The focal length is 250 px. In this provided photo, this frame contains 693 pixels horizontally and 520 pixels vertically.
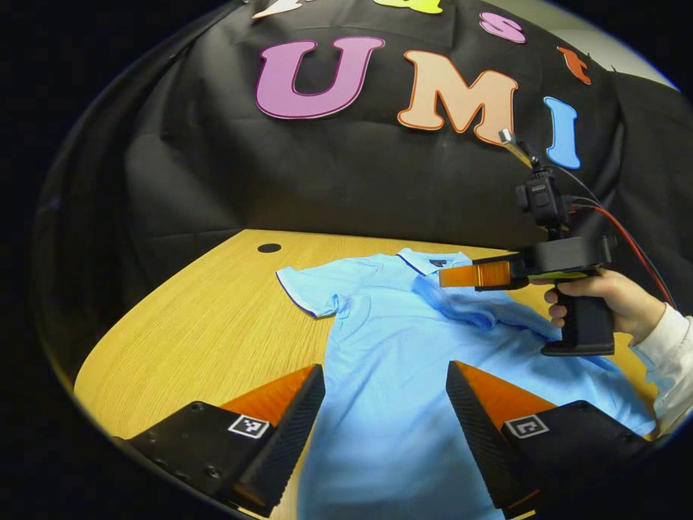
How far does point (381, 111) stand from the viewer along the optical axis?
471 millimetres

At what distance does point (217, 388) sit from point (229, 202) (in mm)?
566

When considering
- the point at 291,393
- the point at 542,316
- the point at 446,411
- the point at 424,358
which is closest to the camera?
the point at 291,393

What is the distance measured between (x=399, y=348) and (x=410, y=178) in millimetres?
460

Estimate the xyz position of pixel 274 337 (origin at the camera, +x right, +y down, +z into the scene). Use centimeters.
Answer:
(-8.7, 10.1, 26.5)

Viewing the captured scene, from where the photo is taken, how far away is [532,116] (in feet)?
1.339

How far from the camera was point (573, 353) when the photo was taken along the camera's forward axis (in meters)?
0.130

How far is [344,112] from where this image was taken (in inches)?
18.85

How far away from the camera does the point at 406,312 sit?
0.323 m

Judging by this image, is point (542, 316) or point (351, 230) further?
point (351, 230)

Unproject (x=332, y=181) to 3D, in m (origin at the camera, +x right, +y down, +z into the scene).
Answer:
(-0.041, -0.217, 0.570)

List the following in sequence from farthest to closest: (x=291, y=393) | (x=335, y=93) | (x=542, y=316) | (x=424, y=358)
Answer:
(x=335, y=93), (x=542, y=316), (x=424, y=358), (x=291, y=393)

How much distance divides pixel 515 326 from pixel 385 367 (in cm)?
19.7

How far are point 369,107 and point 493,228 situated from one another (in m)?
0.493

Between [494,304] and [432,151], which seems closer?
[494,304]

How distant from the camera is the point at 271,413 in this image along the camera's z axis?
8.5cm

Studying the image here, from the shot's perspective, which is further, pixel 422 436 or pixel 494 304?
pixel 494 304

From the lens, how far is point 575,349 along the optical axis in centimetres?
13.2

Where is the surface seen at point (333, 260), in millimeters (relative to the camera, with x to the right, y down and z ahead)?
(-26, 2, 487)

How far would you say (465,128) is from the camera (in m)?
0.465

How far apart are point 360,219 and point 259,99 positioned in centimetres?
46.2

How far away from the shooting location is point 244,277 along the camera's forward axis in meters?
0.406

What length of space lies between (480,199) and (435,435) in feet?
2.002
